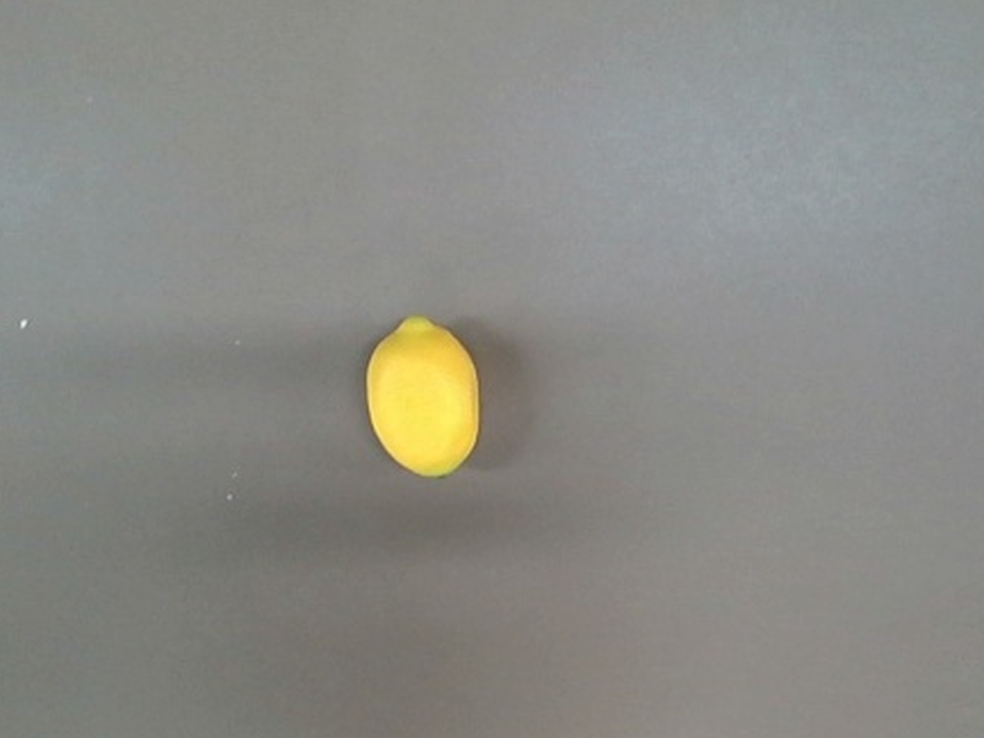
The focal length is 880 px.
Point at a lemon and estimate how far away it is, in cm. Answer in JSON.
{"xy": [420, 370], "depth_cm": 48.1}
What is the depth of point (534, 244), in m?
0.510
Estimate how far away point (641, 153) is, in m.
0.495
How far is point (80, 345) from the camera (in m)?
0.533
